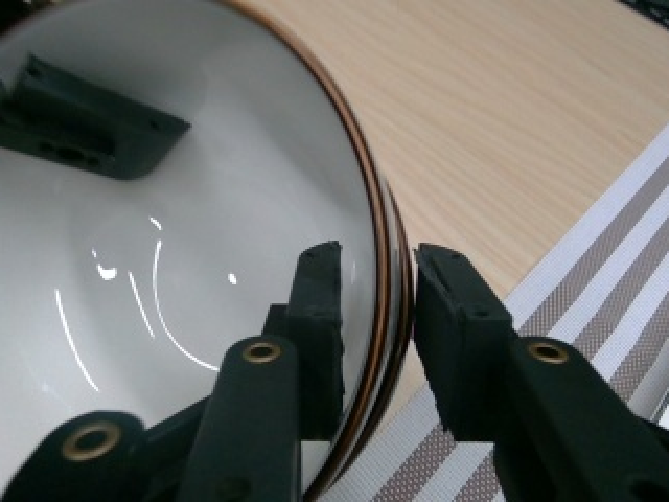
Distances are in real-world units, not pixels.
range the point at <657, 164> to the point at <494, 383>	0.308 meters.
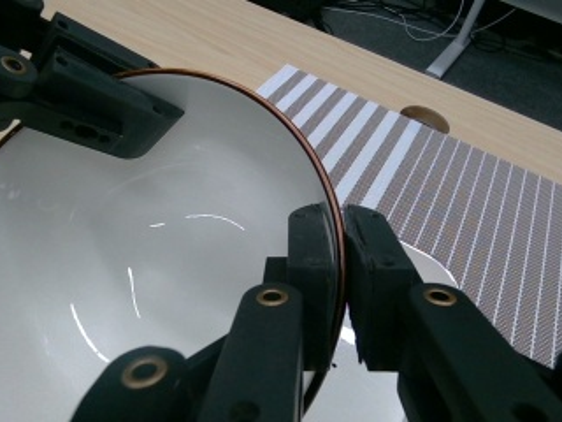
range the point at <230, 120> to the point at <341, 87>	0.300 meters.
